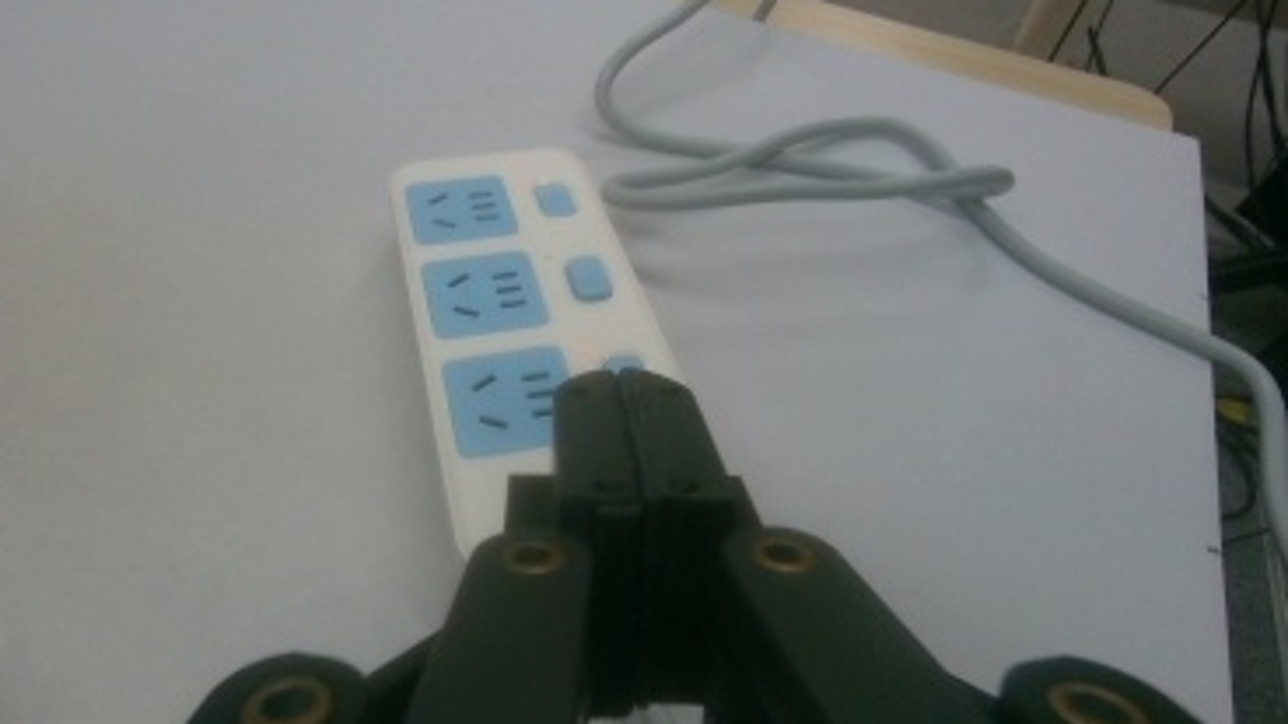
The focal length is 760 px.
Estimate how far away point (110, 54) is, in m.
0.362
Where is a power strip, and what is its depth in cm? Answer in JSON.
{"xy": [530, 309], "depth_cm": 22.7}
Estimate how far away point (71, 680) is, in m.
0.181
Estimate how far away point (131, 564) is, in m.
0.201
